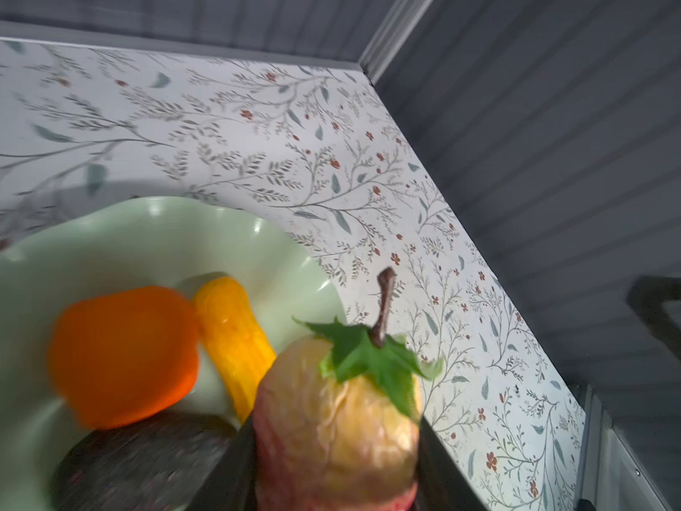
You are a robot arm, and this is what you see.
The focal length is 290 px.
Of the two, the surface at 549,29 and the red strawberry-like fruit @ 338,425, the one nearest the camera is the red strawberry-like fruit @ 338,425.
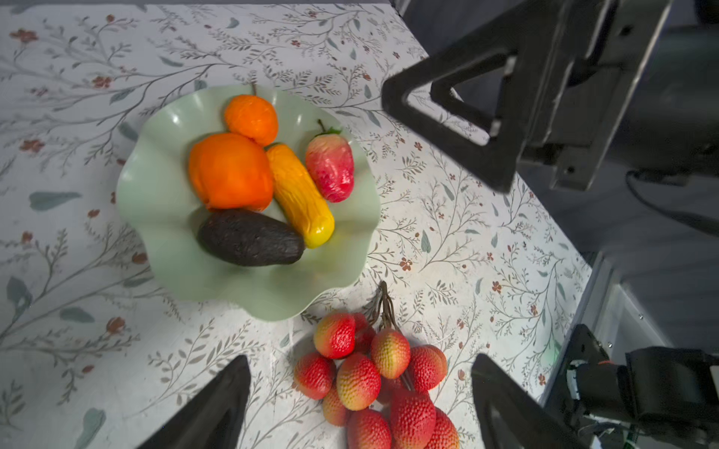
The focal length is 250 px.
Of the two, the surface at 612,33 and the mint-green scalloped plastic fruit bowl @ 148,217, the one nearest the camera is the surface at 612,33.
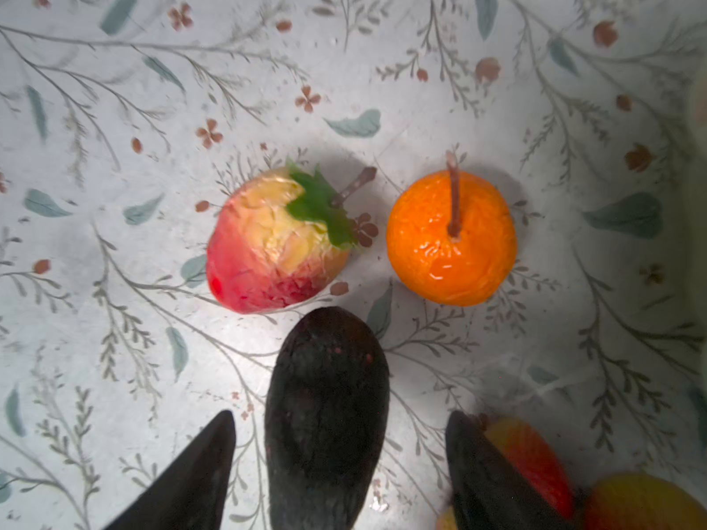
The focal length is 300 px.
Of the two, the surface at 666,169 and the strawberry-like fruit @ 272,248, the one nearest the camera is the strawberry-like fruit @ 272,248.
